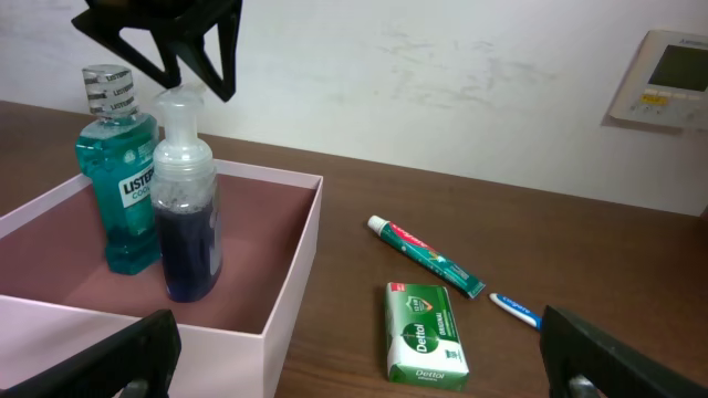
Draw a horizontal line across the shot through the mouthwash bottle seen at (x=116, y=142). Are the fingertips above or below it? below
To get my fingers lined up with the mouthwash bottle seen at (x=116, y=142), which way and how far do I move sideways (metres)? 0.176 m left
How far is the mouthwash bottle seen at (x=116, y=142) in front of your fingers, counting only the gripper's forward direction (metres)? 0.186 m
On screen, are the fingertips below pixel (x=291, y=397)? no
